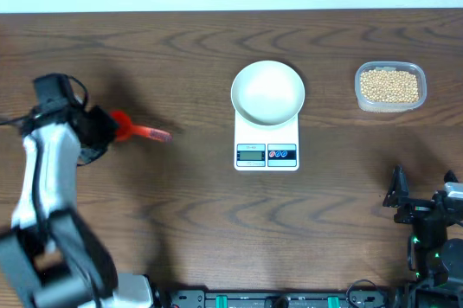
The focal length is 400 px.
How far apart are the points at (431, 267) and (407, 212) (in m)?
0.100
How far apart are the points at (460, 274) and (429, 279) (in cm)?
7.8
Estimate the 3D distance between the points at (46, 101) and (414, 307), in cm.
68.8
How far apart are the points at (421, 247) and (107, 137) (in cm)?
61.4
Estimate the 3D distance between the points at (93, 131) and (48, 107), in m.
0.092
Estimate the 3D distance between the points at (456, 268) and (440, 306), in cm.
8.5
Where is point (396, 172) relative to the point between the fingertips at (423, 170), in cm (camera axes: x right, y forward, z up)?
-5.4, -0.7, -0.5
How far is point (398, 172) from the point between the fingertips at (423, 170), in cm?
5.7
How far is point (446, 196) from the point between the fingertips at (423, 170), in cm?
6.6
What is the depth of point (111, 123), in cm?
77.9
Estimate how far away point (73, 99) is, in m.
0.692
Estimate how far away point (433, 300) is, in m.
0.629
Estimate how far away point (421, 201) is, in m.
0.686
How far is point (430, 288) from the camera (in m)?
0.633
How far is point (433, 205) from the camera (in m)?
0.685
